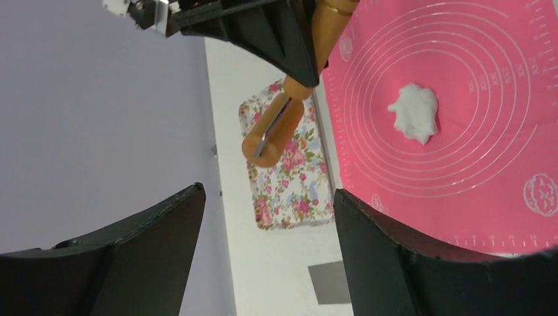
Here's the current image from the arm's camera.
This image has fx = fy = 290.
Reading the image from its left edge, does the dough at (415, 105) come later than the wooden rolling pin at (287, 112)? yes
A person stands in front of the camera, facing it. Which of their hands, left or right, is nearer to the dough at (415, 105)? left
